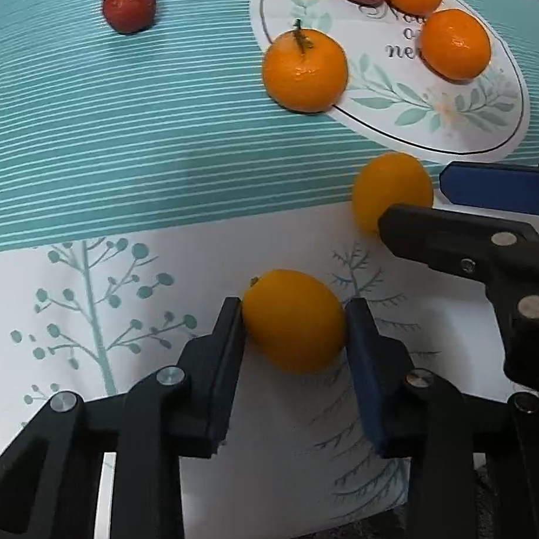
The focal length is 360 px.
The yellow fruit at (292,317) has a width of 3 cm.
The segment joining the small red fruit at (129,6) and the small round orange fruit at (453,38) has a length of 18 cm.
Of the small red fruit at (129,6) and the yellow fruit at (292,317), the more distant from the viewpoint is the small red fruit.
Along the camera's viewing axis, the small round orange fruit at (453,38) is 17 cm out.
